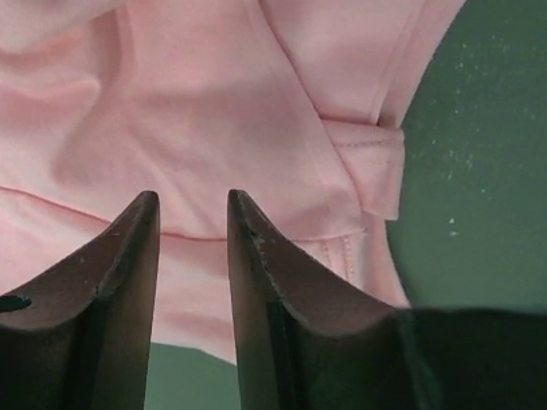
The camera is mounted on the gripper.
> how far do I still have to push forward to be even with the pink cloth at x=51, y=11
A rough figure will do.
4 centimeters
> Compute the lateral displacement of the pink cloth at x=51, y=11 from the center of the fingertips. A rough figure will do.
Left by 4 centimeters
